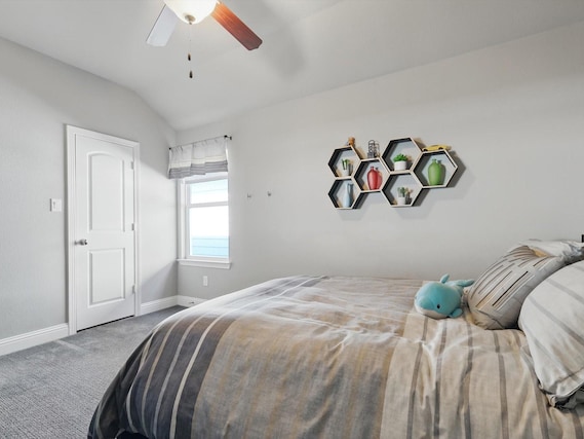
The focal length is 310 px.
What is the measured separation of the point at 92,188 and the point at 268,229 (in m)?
1.92

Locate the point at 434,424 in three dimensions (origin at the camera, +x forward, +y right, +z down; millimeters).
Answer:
(832, 380, 545)

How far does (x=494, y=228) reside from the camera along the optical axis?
8.00ft

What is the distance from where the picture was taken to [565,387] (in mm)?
770

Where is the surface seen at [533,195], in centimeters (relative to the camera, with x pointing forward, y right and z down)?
(231, 178, -17)

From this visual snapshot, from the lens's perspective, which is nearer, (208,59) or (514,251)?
(514,251)

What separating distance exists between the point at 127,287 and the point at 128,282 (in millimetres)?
59

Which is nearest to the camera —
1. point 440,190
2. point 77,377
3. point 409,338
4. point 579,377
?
point 579,377

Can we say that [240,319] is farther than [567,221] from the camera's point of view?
No

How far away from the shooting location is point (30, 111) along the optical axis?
2.86 meters

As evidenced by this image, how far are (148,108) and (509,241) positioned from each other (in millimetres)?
4121

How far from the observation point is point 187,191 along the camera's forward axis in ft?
14.1

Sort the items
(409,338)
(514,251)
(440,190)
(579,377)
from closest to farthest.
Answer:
(579,377) < (409,338) < (514,251) < (440,190)

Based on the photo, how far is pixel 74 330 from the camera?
3079 mm

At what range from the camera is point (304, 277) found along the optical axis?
2.43 m

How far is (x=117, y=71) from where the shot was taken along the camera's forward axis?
10.8 ft

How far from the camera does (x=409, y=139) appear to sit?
270 centimetres

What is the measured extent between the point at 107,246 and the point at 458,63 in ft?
12.6

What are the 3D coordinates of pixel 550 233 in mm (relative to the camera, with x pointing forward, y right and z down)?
(2274, 1879, 105)

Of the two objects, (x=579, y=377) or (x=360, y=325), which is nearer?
(x=579, y=377)

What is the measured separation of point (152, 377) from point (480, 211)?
8.21 feet

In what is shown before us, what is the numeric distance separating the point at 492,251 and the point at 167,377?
242 centimetres

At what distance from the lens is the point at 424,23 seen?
2.40 metres
